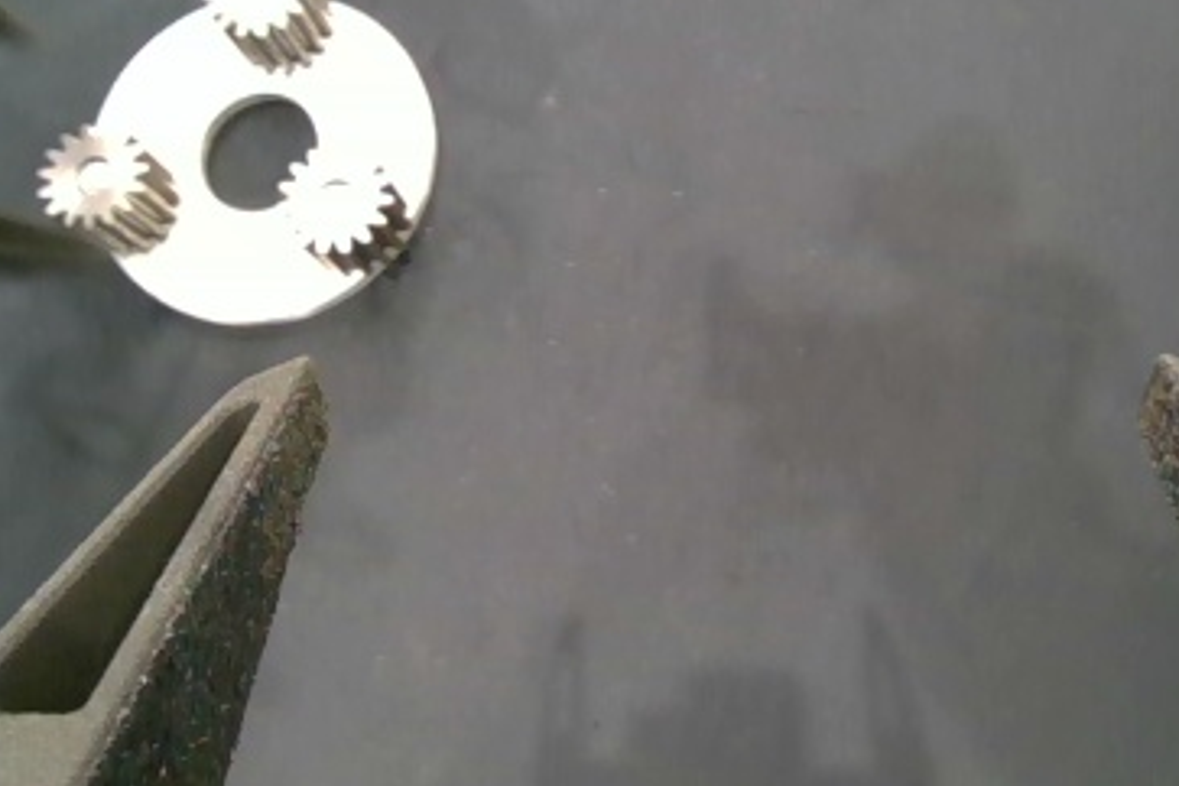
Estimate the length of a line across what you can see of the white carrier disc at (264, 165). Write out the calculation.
Actual size ≈ 10.5 cm
Edges: (170, 172), (436, 153)
Size in the image = sqrt((436 - 170)^2 + (172 - 153)^2) = 267 px
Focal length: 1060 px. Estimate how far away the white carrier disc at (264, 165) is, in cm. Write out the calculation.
Distance = focal length * actual size / size in the image = 1060 * 10.5 / 267 = 41.7 cm
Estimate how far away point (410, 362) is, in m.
0.40
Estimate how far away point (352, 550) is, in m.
0.38
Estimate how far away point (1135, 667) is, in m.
0.35
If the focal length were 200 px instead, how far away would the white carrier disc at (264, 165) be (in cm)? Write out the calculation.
Distance = focal length * actual size / size in the image = 200 * 10.5 / 267 = 7.9 cm
